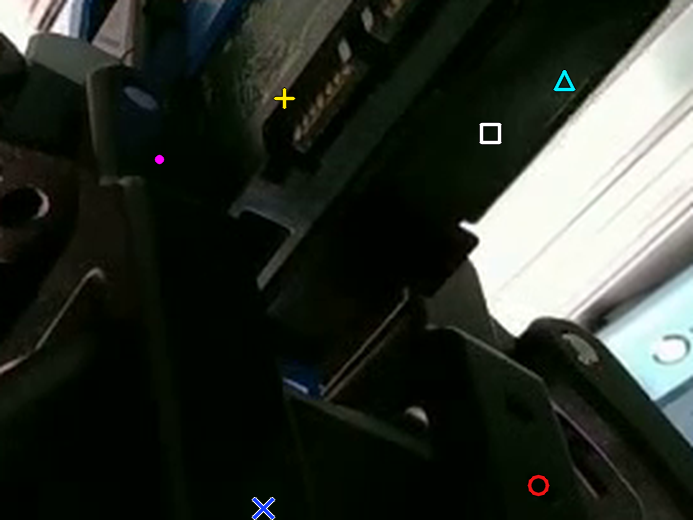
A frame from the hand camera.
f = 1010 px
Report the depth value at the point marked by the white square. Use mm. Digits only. 114
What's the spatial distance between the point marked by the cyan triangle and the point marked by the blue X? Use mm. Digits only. 59
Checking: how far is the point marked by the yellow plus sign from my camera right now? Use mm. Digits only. 116
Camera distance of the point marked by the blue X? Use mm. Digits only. 76
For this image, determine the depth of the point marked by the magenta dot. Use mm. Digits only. 114
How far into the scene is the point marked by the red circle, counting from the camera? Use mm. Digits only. 97
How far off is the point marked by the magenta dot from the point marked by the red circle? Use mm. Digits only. 52
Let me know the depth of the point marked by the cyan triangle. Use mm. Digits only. 111
